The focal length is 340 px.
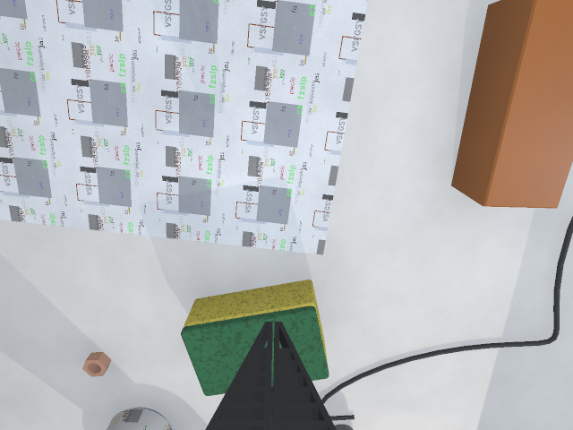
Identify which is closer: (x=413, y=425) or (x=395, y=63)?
(x=395, y=63)

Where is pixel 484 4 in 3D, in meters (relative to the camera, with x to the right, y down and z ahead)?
(0.104, -0.111, 0.181)

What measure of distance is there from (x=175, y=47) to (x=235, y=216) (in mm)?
103

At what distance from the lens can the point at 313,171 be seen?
214 mm

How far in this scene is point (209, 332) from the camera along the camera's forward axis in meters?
0.214

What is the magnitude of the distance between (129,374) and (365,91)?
27.2 cm

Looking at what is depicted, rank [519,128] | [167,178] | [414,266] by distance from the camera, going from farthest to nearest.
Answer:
[414,266] > [167,178] > [519,128]

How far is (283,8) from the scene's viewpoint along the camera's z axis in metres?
0.182

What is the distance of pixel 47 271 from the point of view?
0.793 feet

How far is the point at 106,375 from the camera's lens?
0.906 ft

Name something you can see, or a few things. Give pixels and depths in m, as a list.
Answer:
- nut (97, 364): 0.261 m
- sponge (238, 324): 0.212 m
- block (519, 107): 0.161 m

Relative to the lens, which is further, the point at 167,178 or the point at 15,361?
the point at 15,361

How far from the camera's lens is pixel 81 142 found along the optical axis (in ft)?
0.684

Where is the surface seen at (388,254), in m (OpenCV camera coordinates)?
(0.069, 0.027, 0.235)

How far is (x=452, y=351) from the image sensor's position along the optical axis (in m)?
0.260

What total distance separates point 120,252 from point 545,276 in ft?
0.966

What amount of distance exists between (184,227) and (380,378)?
0.193 m

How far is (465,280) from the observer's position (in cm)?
24.2
